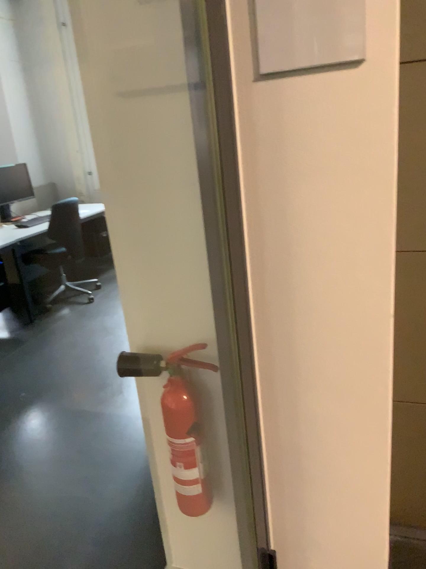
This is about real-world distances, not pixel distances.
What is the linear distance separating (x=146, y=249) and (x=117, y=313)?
1264mm

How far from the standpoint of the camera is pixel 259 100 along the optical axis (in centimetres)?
102

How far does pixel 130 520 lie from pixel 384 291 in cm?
145

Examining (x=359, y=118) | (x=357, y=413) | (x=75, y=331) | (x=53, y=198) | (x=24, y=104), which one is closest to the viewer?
(x=359, y=118)

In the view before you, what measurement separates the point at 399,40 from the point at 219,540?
5.31ft

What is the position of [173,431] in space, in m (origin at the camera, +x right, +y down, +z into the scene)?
(-0.11, 0.42, 1.31)

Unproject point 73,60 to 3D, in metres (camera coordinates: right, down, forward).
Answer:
(-0.60, -0.95, 2.06)

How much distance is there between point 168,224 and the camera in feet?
3.90

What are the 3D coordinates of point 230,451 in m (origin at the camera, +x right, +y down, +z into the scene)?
(0.05, 0.46, 1.26)

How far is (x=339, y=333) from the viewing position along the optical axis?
1140 millimetres

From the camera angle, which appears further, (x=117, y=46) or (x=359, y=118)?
(x=117, y=46)

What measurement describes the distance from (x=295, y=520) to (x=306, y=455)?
23 cm

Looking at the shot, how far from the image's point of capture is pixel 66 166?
2.22 metres

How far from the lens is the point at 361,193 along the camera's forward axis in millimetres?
1017

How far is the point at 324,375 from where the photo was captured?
119 centimetres

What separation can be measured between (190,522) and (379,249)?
106 cm

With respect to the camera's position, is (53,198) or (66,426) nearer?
(53,198)

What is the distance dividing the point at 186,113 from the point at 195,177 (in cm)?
15

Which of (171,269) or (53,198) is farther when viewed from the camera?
(53,198)

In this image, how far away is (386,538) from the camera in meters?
1.33

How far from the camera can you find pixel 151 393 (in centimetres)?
138

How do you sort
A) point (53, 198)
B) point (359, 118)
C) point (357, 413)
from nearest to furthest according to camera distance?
point (359, 118) → point (357, 413) → point (53, 198)

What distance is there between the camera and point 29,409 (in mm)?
2770
